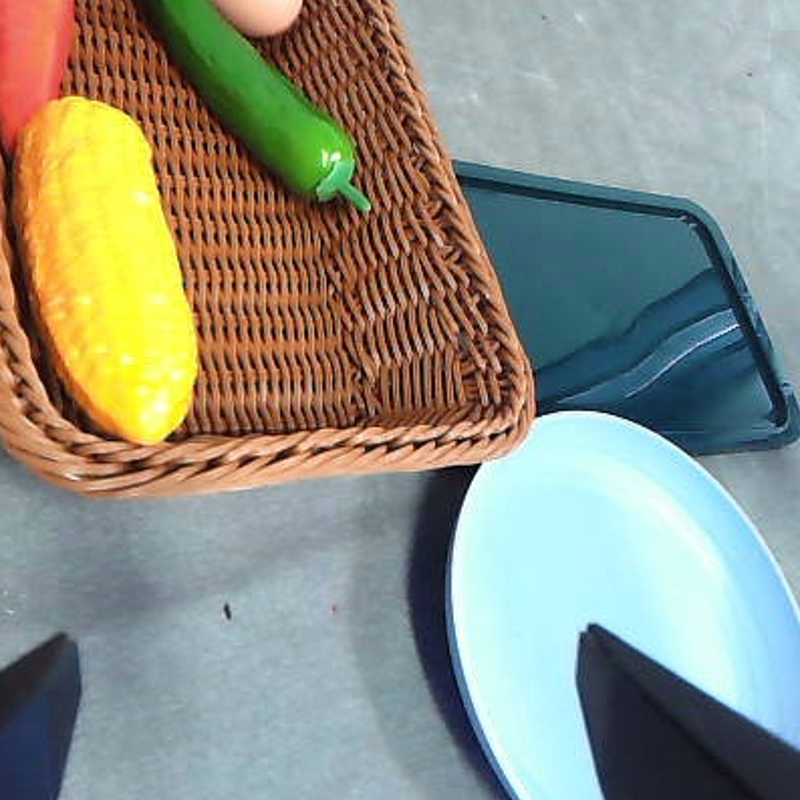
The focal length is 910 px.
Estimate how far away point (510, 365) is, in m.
0.345
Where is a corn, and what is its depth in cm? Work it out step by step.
Pixel: (99, 252)
Endpoints: (31, 289), (176, 253)
Size in pixels = √((176 - 31)² + (289 - 253)²) = 149 px
Real size ≈ 4.4 cm
Depth = focal length × real size / size in pixels = 910 × 4.4 / 149 = 26.9 cm
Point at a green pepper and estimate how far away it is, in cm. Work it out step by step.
Pixel: (297, 140)
Endpoints: (215, 114), (270, 64)
Size in pixels = √((270 - 215)² + (114 - 64)²) = 74 px
Real size ≈ 3.0 cm
Depth = focal length × real size / size in pixels = 910 × 3.0 / 74 = 36.9 cm
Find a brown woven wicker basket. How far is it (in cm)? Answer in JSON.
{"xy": [359, 341], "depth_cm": 37.7}
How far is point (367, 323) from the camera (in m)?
0.377
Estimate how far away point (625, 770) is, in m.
0.105
